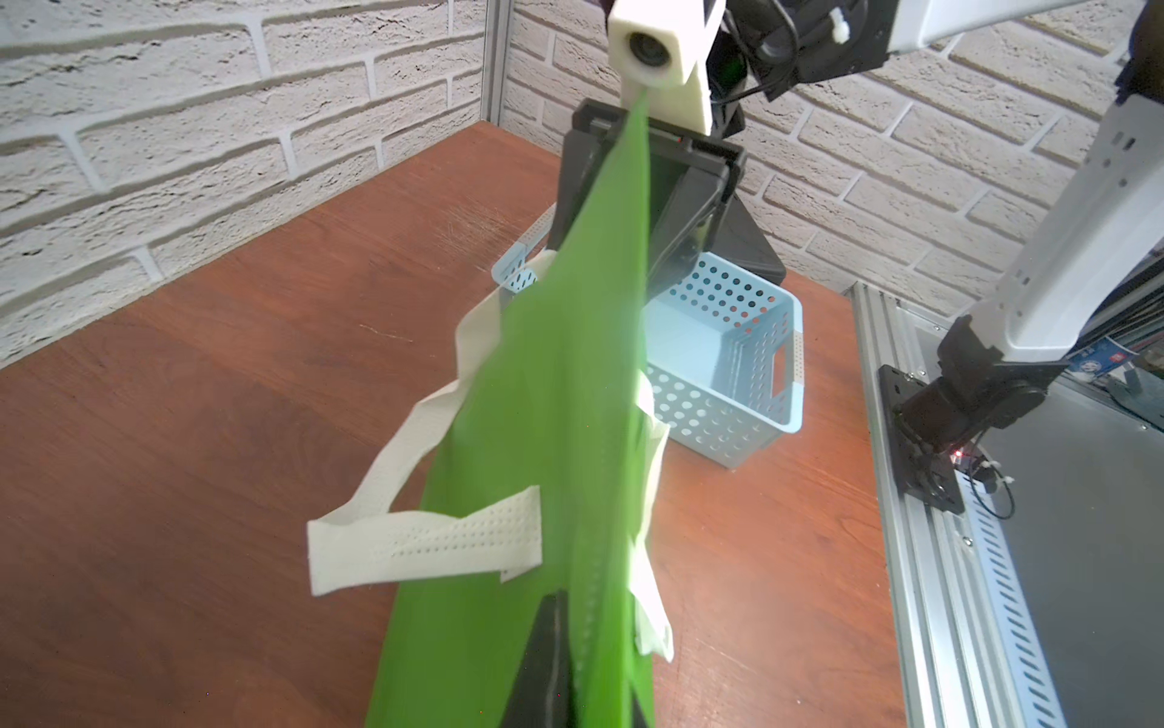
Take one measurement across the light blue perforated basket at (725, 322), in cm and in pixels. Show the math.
Physical size: about 23.3 cm
Edges: (721, 258), (728, 466)
Apparent size = sqrt((728 - 721)^2 + (466 - 258)^2) = 208 px
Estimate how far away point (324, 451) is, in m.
0.319
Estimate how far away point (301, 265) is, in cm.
43.1
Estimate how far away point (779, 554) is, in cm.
36.0
